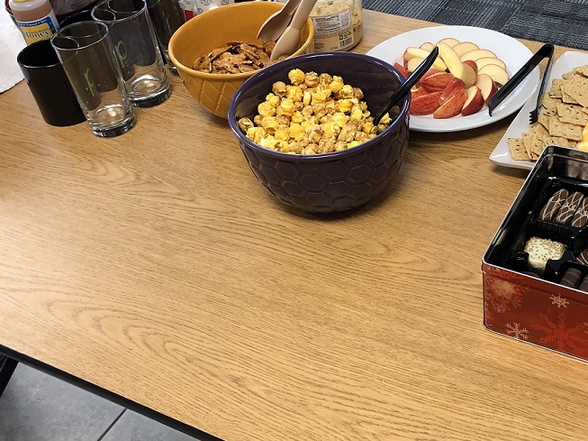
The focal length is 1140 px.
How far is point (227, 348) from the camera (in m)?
1.061
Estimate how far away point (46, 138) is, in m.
1.330
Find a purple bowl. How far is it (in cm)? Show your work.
Location: (330, 167)
Opposite edges: (242, 151), (408, 124)
Size in the image = sqrt((408 - 242)**2 + (151 - 124)**2) = 168 px
True size ~ 17.0 cm
Distance = focal length * true size / size in the image = 1140 * 17.0 / 168 = 115.4 cm
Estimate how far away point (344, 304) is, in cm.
109.6
